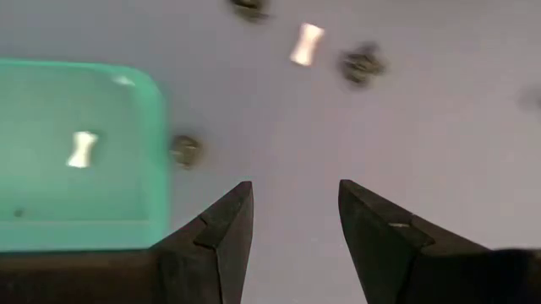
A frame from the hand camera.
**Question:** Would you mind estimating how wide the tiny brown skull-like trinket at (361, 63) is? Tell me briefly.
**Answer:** 1.0 inches, roughly.

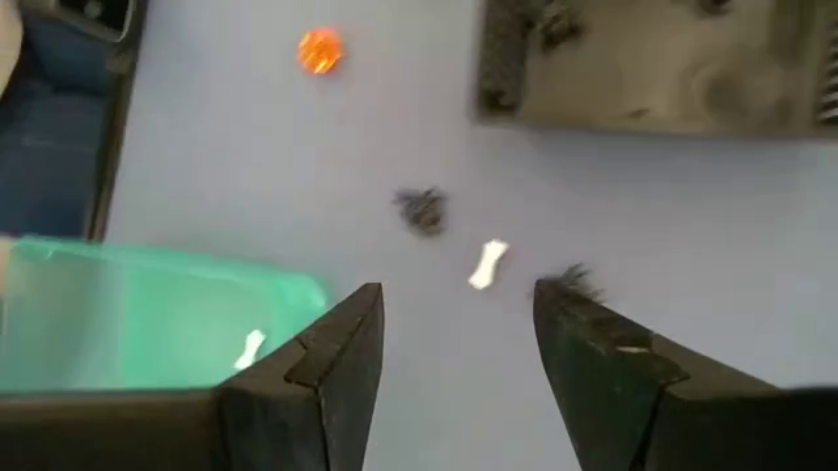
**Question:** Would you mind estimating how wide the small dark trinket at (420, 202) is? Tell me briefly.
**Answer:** 0.9 inches, roughly.

